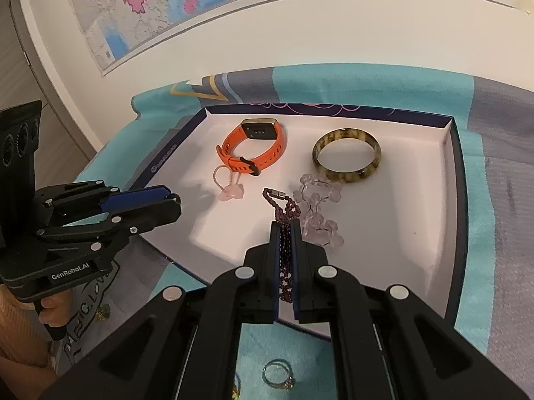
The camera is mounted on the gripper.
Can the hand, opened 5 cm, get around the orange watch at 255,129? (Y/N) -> N.
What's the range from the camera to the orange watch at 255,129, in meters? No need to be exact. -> I'd estimate 0.24 m.
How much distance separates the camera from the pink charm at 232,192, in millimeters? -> Somewhere near 205 mm.
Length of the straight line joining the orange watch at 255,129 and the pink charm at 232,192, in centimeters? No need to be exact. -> I get 8 cm.
